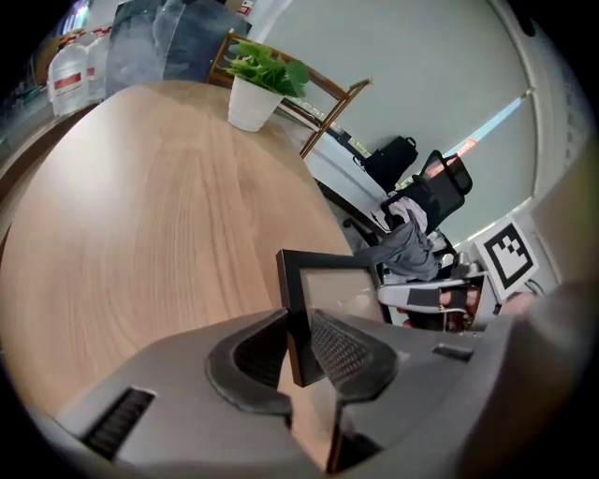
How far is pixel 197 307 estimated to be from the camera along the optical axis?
0.09 m

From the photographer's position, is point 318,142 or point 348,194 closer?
point 318,142

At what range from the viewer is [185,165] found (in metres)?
0.14

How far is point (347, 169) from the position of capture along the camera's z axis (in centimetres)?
105.3

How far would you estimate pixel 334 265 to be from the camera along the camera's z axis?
0.436ft

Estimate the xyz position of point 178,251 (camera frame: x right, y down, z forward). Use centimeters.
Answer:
(-10.8, 1.1, 10.4)

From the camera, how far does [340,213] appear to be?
51.85 inches

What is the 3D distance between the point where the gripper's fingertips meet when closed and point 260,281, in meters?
0.05

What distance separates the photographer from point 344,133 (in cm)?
100.4

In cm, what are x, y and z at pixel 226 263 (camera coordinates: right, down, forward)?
(-6.8, 2.3, 12.5)

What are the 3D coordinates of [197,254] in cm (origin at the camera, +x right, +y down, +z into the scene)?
(-9.3, 1.4, 11.2)

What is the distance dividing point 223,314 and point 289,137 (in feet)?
3.73

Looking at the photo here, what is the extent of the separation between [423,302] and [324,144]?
1113mm

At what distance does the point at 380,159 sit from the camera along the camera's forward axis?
39.43 inches

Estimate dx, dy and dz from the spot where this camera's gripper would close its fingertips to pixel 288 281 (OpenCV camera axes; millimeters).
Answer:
(-16, -19, 3)

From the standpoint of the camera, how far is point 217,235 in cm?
13.2

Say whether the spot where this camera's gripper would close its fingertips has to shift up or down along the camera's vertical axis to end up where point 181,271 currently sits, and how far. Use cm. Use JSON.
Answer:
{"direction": "up", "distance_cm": 2.6}

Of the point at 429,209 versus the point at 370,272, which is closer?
the point at 370,272

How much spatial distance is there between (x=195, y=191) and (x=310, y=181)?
8.53 inches

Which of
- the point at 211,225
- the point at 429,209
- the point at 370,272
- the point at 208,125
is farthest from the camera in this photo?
the point at 429,209

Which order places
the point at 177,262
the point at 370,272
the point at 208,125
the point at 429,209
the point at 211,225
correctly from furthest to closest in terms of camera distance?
the point at 429,209
the point at 208,125
the point at 370,272
the point at 211,225
the point at 177,262

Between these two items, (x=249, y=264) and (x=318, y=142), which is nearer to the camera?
(x=249, y=264)

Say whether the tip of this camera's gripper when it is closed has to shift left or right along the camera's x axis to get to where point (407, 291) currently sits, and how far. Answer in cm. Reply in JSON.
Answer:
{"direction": "right", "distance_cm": 11.2}

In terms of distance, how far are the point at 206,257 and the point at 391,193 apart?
1.20 meters

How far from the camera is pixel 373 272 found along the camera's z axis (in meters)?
0.15

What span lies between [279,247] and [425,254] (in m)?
0.92

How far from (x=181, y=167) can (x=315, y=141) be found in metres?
0.79
